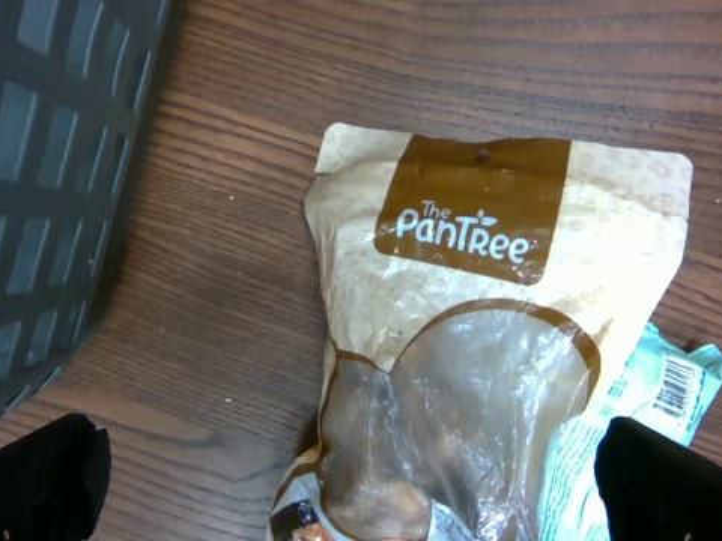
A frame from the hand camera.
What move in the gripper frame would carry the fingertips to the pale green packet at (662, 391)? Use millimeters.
145 millimeters to the right; 70 millimeters down; 99 millimeters forward

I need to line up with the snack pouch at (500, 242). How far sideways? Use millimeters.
66 millimeters to the right

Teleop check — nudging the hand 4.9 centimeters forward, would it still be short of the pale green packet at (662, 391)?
Yes

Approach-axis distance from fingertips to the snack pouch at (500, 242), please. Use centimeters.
10.9 centimeters

